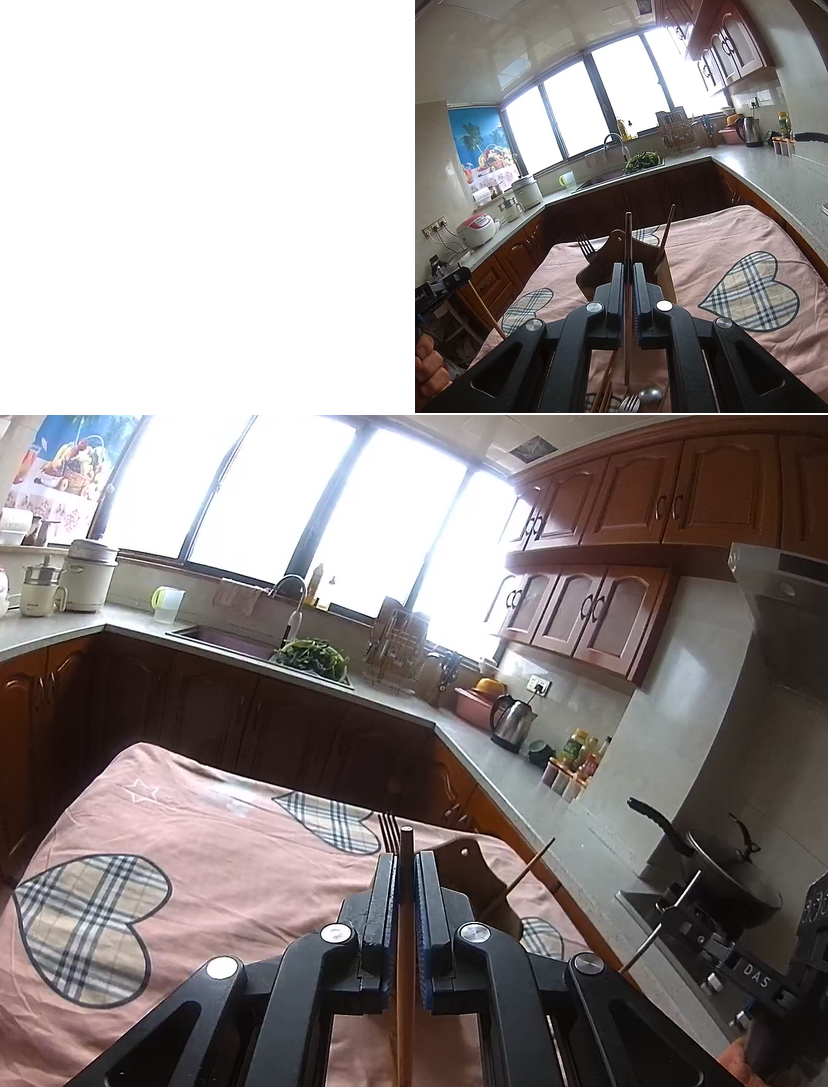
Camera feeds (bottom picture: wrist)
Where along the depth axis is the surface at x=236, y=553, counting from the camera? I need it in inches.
65.9 in or so.

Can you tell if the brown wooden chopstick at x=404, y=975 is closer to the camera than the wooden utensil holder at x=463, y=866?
Yep

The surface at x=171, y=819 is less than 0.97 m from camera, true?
Yep

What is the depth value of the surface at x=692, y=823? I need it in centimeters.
Around 77.2 cm.

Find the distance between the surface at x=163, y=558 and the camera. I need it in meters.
It's 1.500 m away.

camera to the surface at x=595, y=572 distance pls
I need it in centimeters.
That's 120.3 cm.

